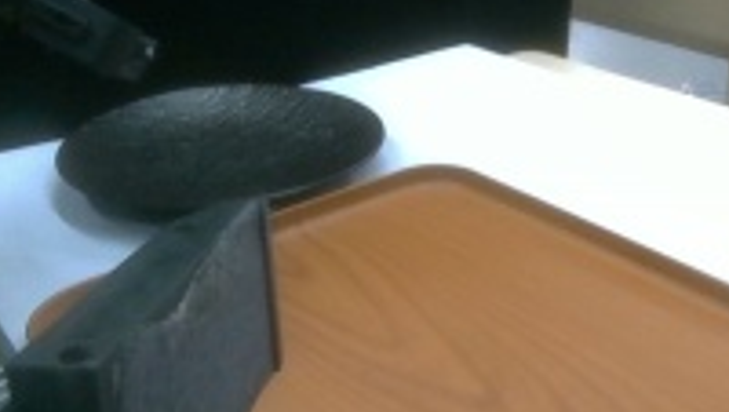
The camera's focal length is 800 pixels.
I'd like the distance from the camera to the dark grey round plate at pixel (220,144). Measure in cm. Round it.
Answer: 58
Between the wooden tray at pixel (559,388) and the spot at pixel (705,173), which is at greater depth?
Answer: spot at pixel (705,173)
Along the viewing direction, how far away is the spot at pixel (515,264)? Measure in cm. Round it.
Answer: 42
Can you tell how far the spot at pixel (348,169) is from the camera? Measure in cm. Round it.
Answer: 52
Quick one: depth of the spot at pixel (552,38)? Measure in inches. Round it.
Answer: 49
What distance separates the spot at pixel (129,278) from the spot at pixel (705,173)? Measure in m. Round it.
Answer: 0.50
